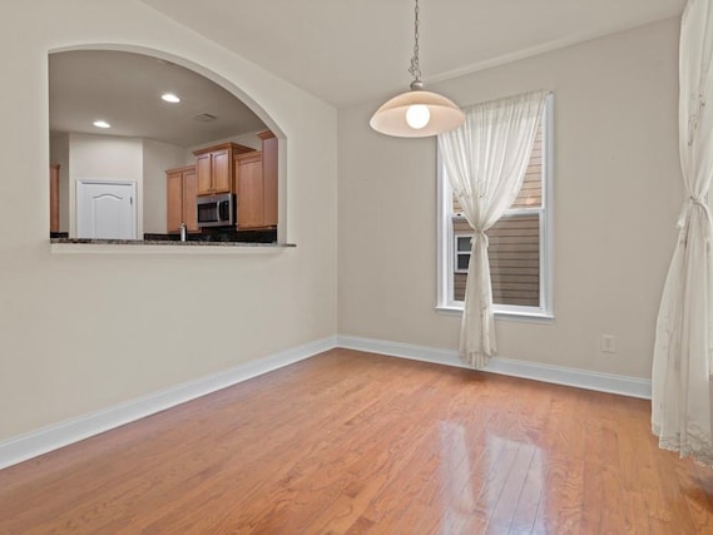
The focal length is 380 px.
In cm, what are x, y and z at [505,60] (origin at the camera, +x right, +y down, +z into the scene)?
(128, -177, 322)

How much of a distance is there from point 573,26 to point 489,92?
758mm

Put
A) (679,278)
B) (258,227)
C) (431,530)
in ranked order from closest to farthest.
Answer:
(431,530) → (679,278) → (258,227)

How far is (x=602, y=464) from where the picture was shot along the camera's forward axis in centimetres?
192

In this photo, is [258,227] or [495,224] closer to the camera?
[495,224]

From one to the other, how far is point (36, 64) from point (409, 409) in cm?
301

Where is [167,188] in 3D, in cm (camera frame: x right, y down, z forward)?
(-301, -126, 619)

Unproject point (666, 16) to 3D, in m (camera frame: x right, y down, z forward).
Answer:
(2.17, -1.76, 2.61)

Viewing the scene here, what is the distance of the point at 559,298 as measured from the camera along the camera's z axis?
309 centimetres

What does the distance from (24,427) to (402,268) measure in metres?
3.02

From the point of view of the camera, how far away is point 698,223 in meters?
1.85

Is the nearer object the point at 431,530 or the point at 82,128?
the point at 431,530

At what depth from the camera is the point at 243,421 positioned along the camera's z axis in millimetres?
2517

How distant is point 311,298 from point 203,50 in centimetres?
236

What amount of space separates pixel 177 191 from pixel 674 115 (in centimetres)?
603

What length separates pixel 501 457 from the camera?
2.01 m

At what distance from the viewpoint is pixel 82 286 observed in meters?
2.33

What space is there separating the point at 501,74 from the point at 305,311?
287 cm

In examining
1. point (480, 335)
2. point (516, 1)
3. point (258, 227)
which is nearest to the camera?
point (516, 1)

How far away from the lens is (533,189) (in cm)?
327

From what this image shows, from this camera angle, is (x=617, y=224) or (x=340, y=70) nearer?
(x=617, y=224)

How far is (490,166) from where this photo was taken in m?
3.30

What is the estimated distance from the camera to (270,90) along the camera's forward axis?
139 inches
